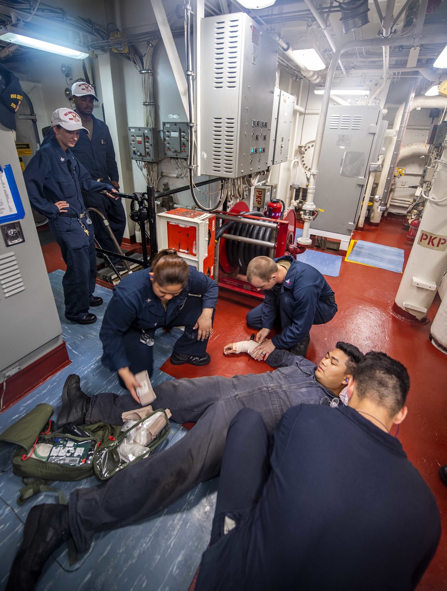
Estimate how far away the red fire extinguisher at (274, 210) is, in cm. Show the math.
Opposite edges: (275, 198), (275, 219)
Actual span ≈ 26.6 cm
Apparent span = 219 - 198 = 21 px
Focal length ≈ 300 px
Distance = focal length · actual span / apparent span = 300 · 26.6 / 21 = 380.0 cm
